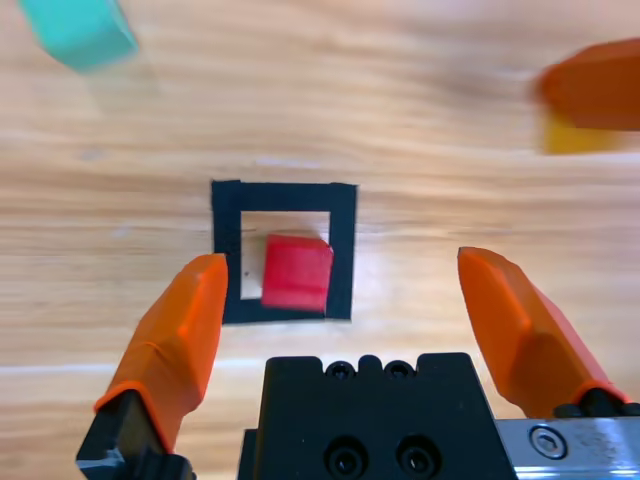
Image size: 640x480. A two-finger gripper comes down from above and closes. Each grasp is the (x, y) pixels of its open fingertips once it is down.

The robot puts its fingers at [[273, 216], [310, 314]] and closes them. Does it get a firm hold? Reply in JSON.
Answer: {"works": true}

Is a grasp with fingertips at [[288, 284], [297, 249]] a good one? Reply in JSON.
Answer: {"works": false, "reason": "too_narrow"}

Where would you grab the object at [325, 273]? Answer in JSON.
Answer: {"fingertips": [[246, 263], [337, 270]]}

